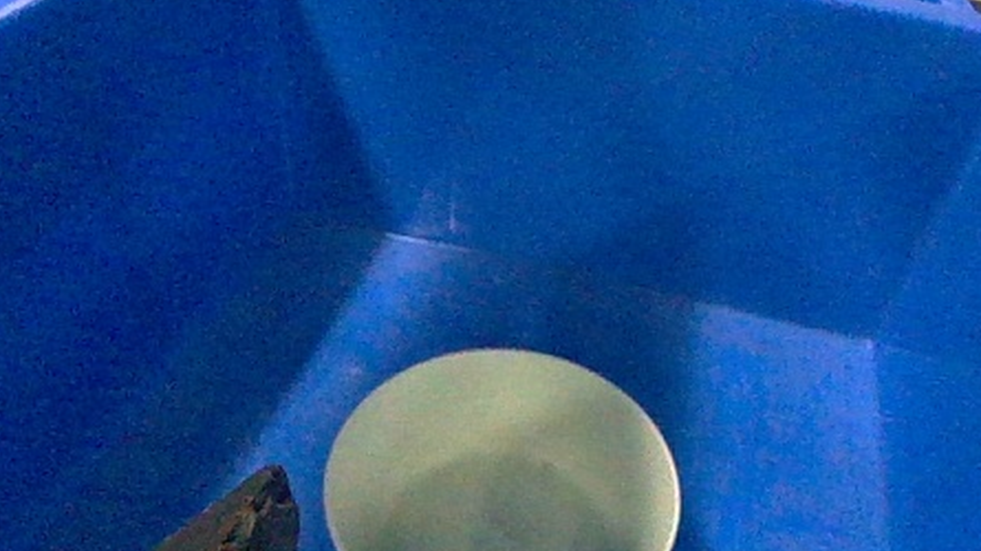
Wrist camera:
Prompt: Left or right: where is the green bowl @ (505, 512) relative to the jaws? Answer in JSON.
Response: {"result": "left"}

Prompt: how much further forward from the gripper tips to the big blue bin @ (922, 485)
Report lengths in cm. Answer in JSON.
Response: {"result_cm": 19.5}

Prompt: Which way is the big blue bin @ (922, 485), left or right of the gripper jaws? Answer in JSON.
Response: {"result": "right"}

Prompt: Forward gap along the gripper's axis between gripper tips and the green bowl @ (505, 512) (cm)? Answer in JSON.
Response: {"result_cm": 18.1}

